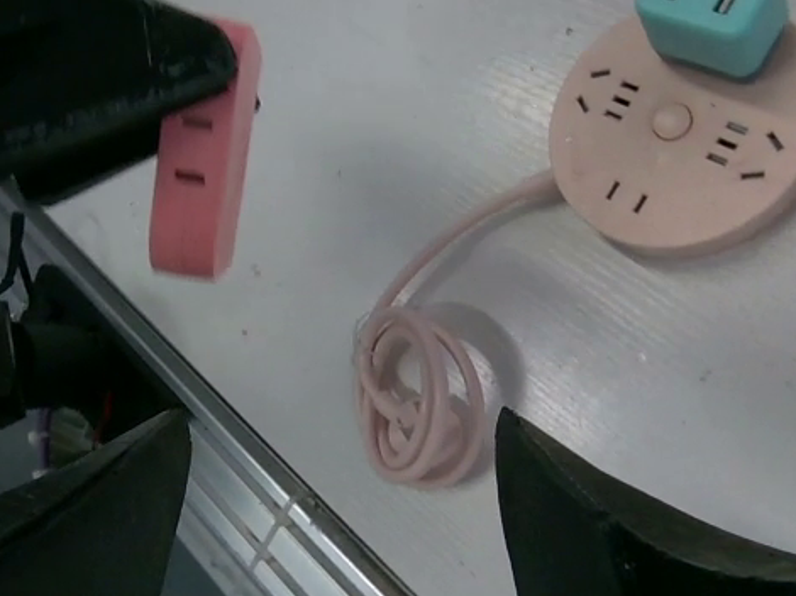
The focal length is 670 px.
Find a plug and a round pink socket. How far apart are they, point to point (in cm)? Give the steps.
Plug: at (712, 5), depth ≈ 21.3 cm
Round pink socket: at (678, 158), depth ≈ 26.0 cm
Gap across the image ≈ 3.8 cm
Depth gap = 26.0 - 21.3 = 4.7 cm
Total distance = sqrt(gap across the image^2 + depth gap^2) = sqrt(3.8^2 + 4.7^2) = 6.0 cm
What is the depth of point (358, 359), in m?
0.359
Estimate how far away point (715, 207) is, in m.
0.253
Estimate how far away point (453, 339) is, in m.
0.325
